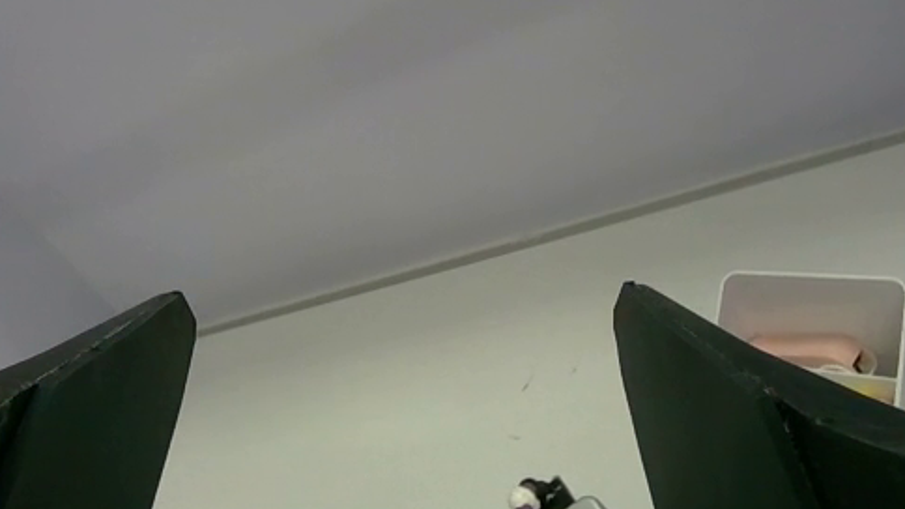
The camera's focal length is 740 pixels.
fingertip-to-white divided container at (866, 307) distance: 342mm
